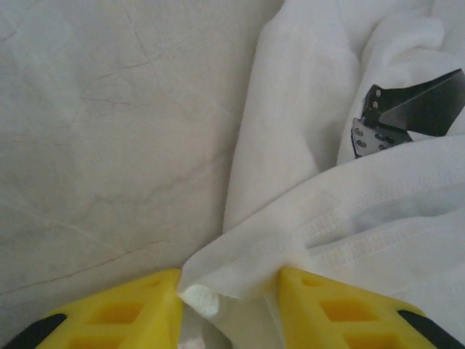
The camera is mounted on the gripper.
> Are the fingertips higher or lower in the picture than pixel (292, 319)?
higher
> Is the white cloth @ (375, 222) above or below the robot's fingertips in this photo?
above
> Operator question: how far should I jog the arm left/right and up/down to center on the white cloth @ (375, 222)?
right: 5 centimeters and up: 1 centimeter
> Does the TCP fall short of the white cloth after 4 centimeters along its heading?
no
